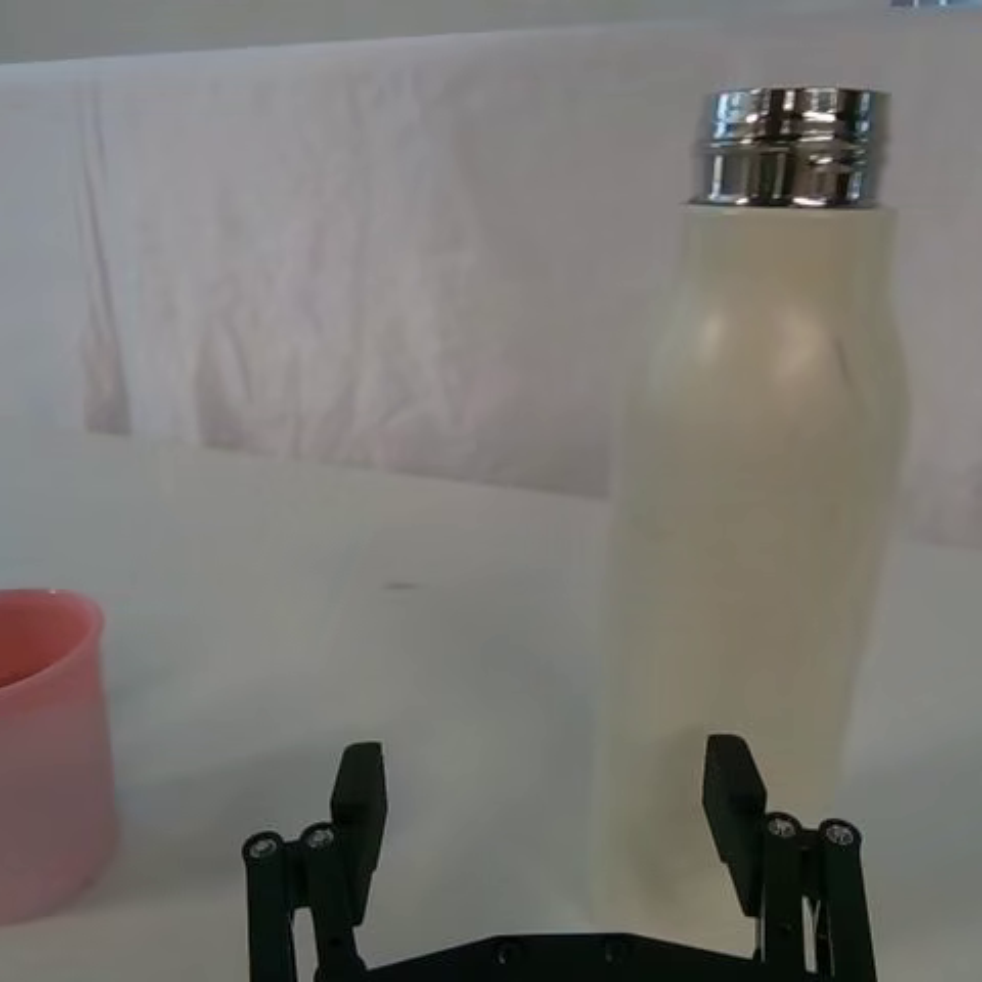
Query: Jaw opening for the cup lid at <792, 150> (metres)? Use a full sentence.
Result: The width across the cup lid at <792, 150> works out to 0.023 m.
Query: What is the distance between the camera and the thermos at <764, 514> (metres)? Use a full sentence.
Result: Measured from the camera, the thermos at <764, 514> is 0.170 m away.
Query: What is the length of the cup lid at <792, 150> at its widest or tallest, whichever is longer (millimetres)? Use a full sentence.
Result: The longest measurement of the cup lid at <792, 150> is around 37 mm.
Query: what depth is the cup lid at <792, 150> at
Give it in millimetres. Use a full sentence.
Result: The depth of the cup lid at <792, 150> is 163 mm.
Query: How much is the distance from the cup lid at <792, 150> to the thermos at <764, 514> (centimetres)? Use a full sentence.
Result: The vector from the cup lid at <792, 150> to the thermos at <764, 514> has a length of 7.5 cm.
